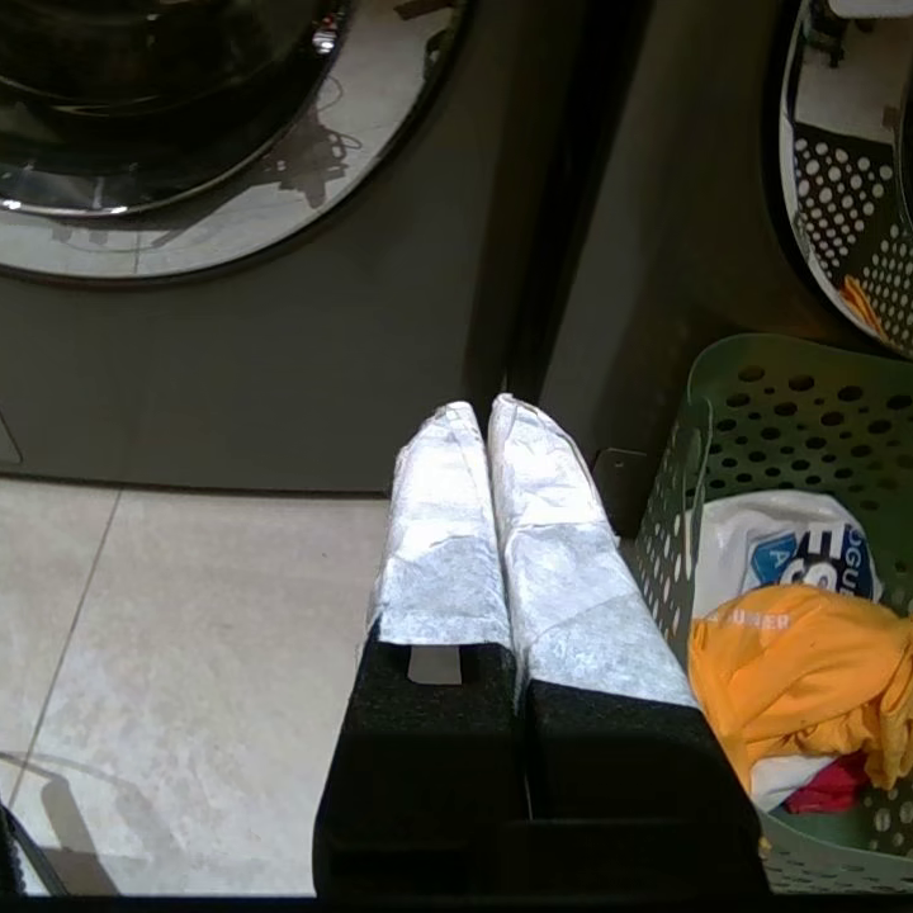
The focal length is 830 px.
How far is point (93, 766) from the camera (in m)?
0.692
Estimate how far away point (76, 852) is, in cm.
65.1
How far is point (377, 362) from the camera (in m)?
0.716
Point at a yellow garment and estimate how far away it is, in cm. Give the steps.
Location: (810, 657)
Opposite edges: (812, 587), (812, 755)
Size in pixels = 755 - 587 = 168 px
Real size: about 13.0 cm
Depth = focal length * real size / size in pixels = 830 * 13.0 / 168 = 64.2 cm
